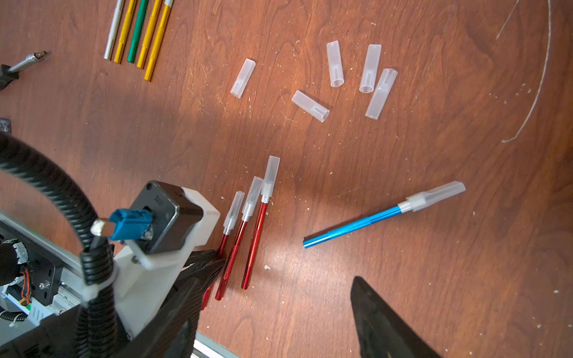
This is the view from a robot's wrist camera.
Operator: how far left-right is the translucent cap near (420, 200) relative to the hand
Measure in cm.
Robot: 12.3 cm right
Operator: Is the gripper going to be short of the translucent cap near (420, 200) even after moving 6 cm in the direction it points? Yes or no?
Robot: Yes
